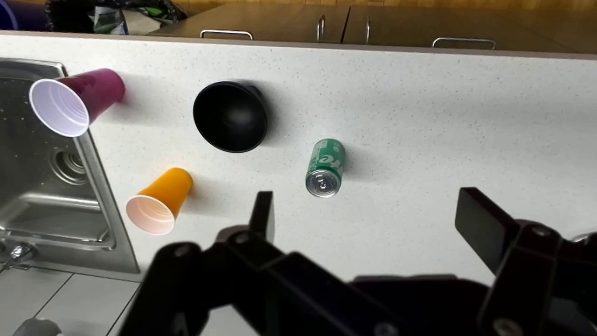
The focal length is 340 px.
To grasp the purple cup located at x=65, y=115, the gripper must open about 8.7 centimeters.
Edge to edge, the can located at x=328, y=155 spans 5.4 centimeters.
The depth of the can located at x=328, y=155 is 54.7 centimeters.
